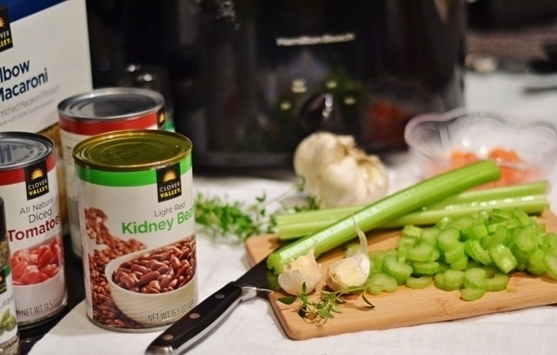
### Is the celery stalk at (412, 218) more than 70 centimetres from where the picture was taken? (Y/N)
Y

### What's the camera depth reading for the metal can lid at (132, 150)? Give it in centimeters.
88.7 centimetres

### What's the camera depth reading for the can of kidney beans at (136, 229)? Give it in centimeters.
86.2 centimetres

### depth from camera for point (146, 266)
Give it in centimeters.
87.1 centimetres

